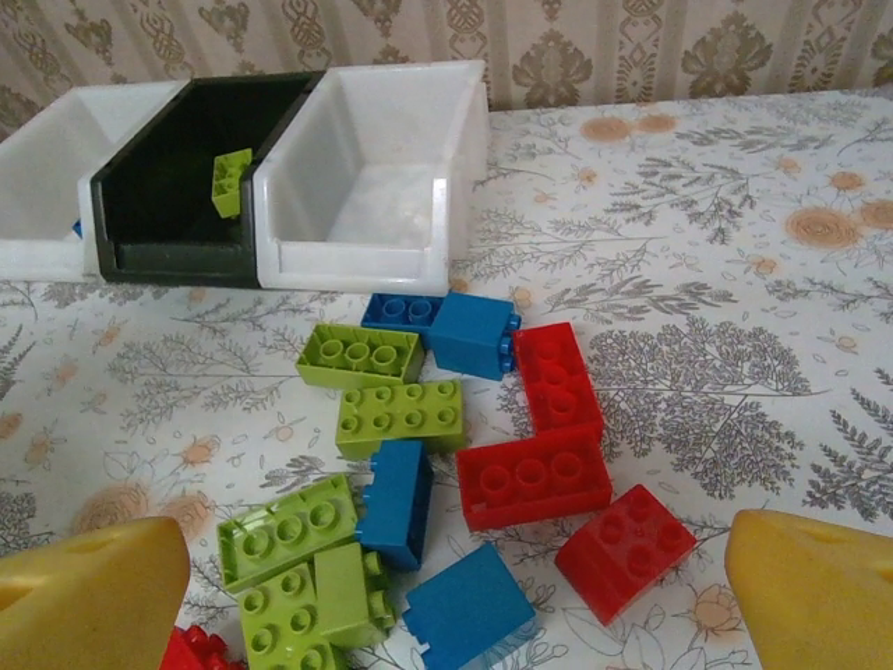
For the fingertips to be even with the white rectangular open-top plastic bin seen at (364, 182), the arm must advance three hundred eighty-two millimetres.
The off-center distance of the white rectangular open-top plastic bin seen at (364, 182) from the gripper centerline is sixty-eight millimetres to the left.
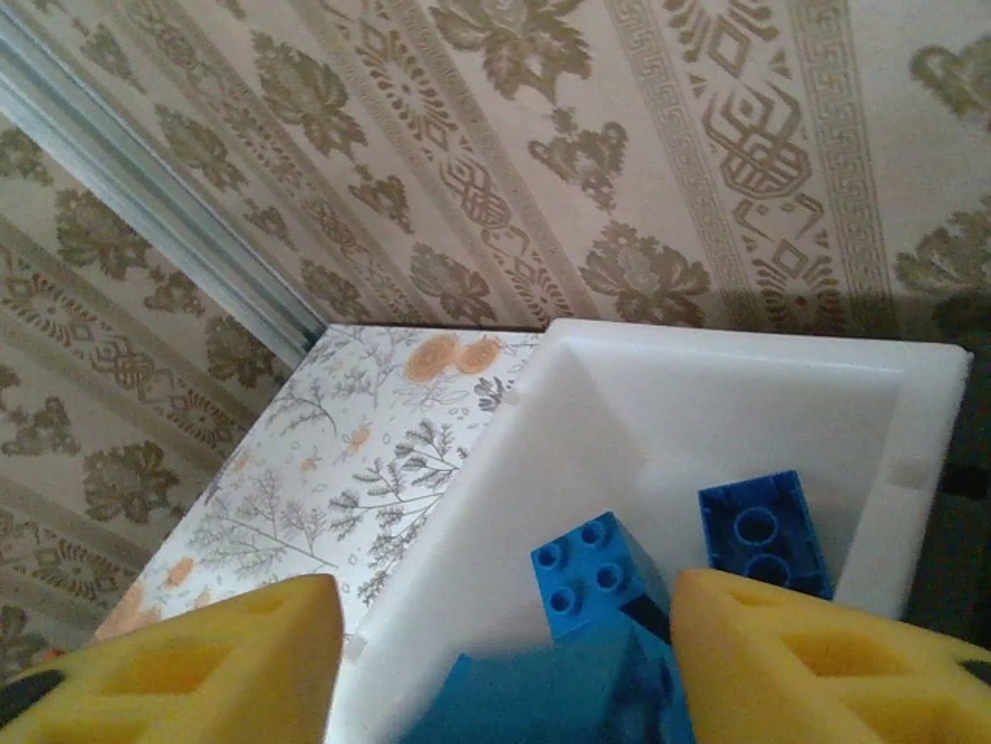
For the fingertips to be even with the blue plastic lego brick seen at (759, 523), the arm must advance seventy-nine millimetres.
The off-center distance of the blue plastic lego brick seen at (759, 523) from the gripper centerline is eighty millimetres to the right.
